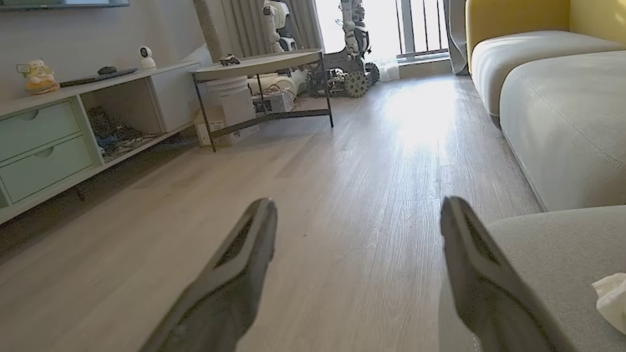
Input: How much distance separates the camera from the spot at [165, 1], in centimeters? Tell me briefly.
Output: The camera is separated from the spot at [165, 1] by 289.8 centimeters.
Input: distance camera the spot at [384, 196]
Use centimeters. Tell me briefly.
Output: The spot at [384, 196] sits 142.5 centimeters from the camera.
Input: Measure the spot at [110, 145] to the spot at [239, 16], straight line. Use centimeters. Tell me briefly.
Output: The spot at [239, 16] lies at a distance from the spot at [110, 145] of about 198.3 centimeters.
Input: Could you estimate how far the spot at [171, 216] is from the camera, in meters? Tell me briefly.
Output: The spot at [171, 216] lies at roughly 1.637 meters from the camera.
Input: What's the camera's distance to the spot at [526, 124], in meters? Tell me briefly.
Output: From the lens, the spot at [526, 124] is about 1.080 meters away.
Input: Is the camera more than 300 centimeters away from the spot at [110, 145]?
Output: no
